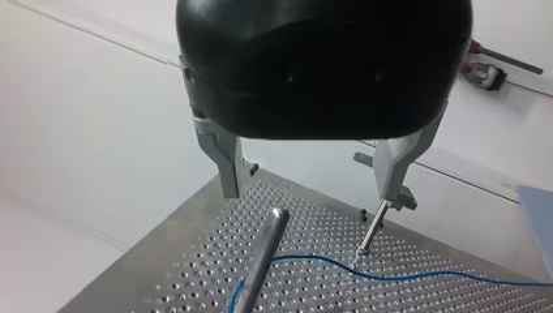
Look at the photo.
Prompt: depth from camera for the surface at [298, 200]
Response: About 26.0 inches

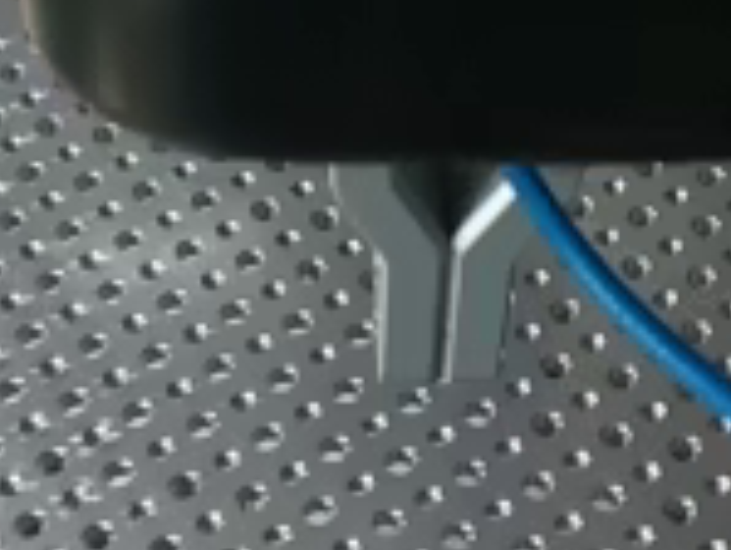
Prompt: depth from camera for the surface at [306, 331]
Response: About 18.1 inches

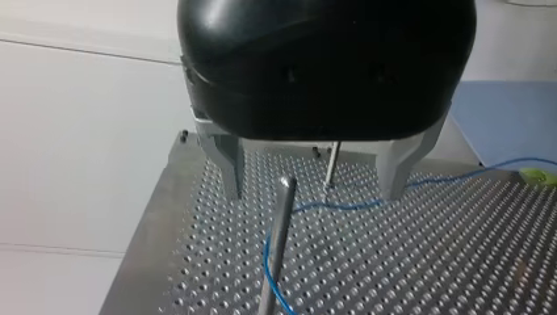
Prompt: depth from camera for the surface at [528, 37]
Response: About 54.2 inches

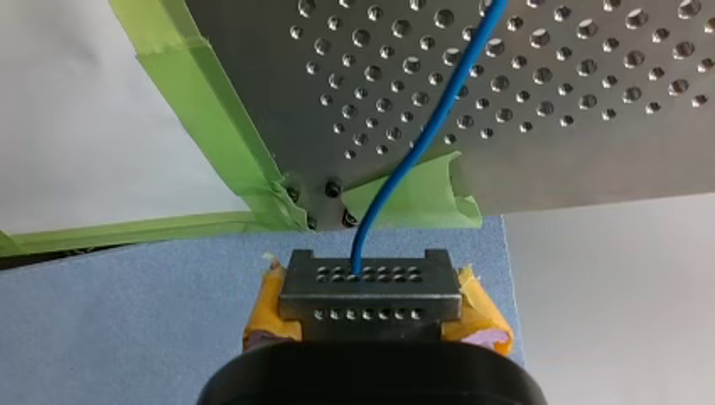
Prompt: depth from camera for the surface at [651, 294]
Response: About 23.5 inches

